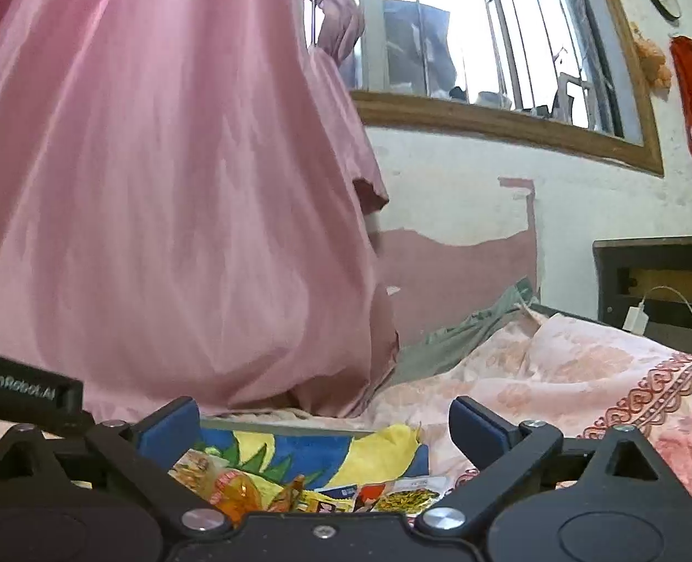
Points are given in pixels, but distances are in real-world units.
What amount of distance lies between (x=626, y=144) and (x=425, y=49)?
0.619 m

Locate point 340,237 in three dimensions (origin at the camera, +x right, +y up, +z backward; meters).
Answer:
(-0.008, 0.060, -0.569)

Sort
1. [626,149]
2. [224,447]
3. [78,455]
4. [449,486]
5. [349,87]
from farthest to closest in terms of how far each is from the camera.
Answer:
[626,149], [349,87], [224,447], [449,486], [78,455]

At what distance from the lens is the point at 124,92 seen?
1.867 ft

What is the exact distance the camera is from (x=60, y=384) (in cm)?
13.4

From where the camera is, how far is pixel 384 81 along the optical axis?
31.71 inches

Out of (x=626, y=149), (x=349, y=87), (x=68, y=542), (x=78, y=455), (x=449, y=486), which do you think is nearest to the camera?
(x=68, y=542)

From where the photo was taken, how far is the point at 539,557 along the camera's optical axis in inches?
1.69

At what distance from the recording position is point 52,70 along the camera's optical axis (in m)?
0.555

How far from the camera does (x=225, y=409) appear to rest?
2.176ft

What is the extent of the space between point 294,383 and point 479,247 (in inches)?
18.64

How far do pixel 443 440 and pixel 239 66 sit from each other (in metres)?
0.648

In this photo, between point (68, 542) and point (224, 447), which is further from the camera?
point (224, 447)

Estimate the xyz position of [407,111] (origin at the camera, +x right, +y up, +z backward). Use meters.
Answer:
(0.131, 0.353, -0.803)

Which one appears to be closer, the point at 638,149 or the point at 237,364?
the point at 237,364

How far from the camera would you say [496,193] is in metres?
0.839

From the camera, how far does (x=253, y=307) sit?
2.067 feet

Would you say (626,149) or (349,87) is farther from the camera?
(626,149)

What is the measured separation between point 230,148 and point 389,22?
1.731ft

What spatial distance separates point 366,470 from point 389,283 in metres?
0.431

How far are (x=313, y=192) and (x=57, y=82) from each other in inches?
22.06

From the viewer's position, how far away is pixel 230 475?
35.2 cm

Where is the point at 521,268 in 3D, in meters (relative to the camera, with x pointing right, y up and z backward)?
(0.387, 0.032, -0.851)
